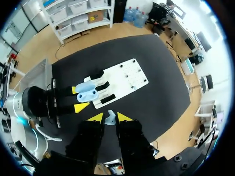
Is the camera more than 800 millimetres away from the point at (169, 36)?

yes

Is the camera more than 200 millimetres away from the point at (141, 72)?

yes

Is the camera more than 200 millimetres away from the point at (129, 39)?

yes

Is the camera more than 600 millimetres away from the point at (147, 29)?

yes

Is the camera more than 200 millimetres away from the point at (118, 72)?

yes

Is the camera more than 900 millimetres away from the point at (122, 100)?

no

